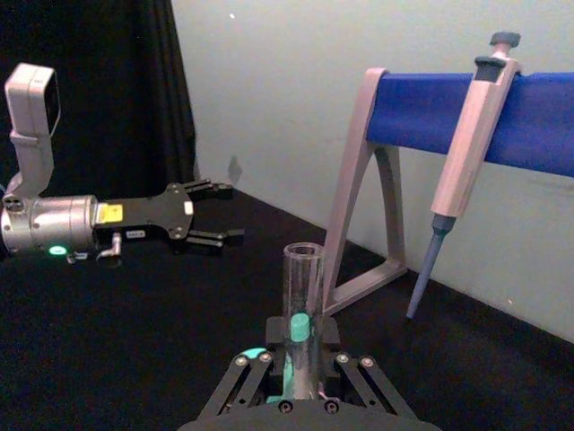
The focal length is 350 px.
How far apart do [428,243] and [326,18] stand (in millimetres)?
358

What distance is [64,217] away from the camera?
33.6 cm

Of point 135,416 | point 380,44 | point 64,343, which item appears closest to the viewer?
point 135,416

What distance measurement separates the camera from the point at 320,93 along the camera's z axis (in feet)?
1.862

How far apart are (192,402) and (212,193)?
0.213 meters

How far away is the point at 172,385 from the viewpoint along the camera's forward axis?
12.74 inches

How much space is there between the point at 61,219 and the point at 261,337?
233 mm

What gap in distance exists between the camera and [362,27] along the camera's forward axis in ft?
1.559

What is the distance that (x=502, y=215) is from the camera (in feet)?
1.299

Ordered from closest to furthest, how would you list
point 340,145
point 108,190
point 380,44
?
point 380,44 → point 340,145 → point 108,190

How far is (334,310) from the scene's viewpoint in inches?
16.51

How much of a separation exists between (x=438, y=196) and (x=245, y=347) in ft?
0.791

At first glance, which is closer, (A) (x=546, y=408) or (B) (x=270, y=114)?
(A) (x=546, y=408)

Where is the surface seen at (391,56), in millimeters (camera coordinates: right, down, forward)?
(138, -206, 454)

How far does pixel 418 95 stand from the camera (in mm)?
322

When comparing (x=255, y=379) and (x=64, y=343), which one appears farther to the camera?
(x=64, y=343)

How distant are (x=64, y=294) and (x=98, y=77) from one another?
1.954ft

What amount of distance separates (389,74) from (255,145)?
0.433 meters

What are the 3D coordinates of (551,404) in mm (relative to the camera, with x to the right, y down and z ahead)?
(229, 163, 302)

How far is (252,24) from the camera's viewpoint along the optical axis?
65.0 cm

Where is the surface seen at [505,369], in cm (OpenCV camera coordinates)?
(21.2, 14.8, 33.7)

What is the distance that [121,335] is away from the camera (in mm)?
387
